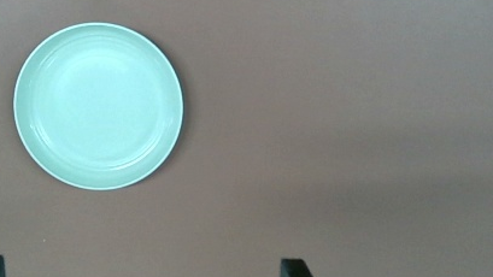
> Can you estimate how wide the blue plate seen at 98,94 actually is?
20.0 cm
